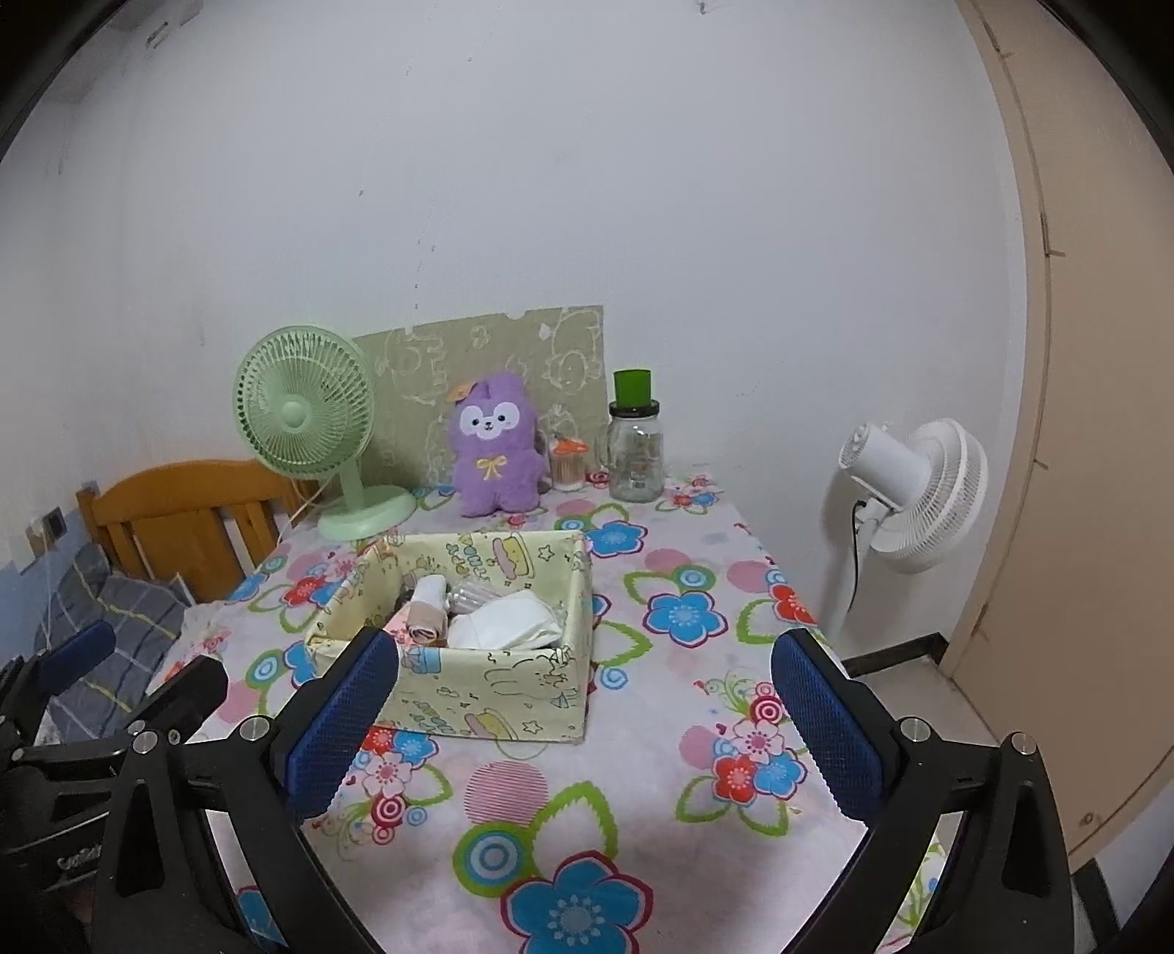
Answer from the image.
Estimate how far the pale yellow fabric storage box at (527, 693) lies from the white fan at (927, 485) in the physical scene. [inches] 27.6 inches
Estimate how far the purple plush toy at (499, 468) lies from the green desk fan at (303, 395) in the physical scene. [inches] 11.5 inches
What's the minimum gripper opening that fits around the purple plush toy? [inches] 4.9 inches
